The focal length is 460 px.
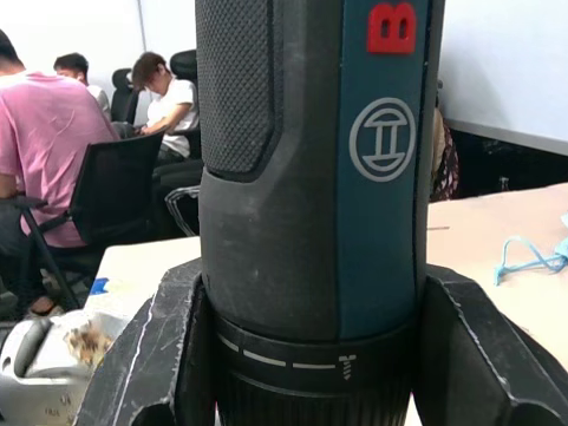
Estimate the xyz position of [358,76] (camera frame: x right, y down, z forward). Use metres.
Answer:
(0.009, -0.017, 0.060)

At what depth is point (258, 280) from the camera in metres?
0.067

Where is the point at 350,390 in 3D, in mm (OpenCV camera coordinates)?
(10, 27, 72)

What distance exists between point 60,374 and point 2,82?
1.440 meters

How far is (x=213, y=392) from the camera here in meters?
0.078

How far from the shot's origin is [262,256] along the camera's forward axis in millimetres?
65

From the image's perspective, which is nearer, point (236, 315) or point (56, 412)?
point (236, 315)

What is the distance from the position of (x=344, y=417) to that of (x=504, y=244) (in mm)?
568

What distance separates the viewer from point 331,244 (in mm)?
64

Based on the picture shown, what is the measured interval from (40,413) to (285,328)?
23.2cm

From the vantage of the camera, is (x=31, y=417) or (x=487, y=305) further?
(x=31, y=417)

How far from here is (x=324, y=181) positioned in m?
0.062

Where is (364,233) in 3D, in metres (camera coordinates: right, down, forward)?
(0.011, 0.003, 0.065)

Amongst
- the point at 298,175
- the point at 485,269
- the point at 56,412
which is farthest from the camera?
the point at 485,269

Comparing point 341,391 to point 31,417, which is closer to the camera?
point 341,391

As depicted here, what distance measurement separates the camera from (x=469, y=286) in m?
0.075

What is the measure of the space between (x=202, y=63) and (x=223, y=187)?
0.018m

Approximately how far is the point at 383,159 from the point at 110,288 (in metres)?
0.539

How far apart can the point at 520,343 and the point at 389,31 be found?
45 millimetres

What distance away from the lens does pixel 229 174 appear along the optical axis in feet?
0.216

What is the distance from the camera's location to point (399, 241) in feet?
0.225

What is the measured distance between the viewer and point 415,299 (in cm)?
7.5

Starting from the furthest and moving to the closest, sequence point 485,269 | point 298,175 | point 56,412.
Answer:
point 485,269
point 56,412
point 298,175
